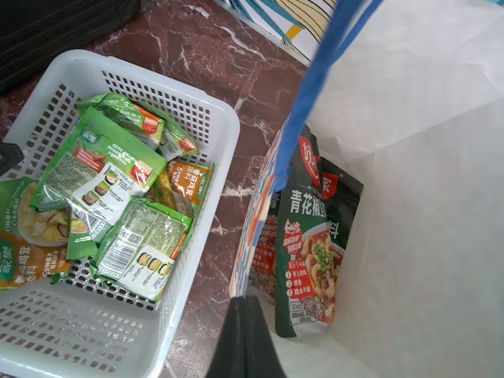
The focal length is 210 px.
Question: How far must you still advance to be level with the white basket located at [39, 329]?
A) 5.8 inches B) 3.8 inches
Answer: B

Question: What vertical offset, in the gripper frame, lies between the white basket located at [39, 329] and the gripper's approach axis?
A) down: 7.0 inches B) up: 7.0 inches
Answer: A

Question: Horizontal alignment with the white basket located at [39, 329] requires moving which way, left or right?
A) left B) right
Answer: A

